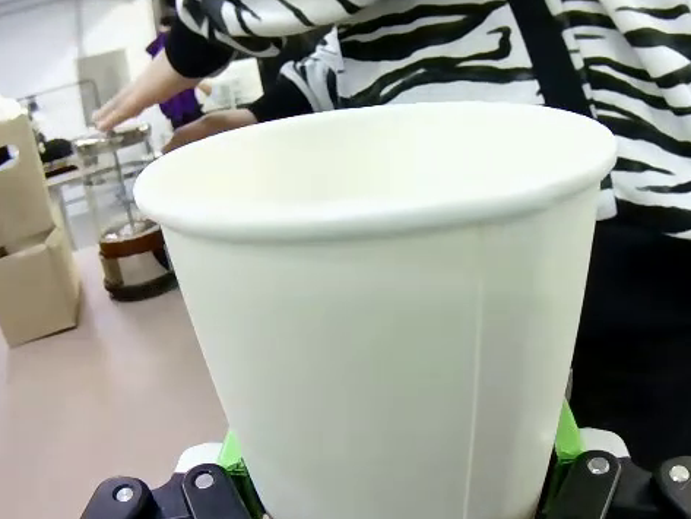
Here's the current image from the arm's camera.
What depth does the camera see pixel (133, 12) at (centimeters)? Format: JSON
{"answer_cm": 552}
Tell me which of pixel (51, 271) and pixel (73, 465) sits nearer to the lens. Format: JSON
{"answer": "pixel (73, 465)"}
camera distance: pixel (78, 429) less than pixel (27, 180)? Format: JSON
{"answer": true}
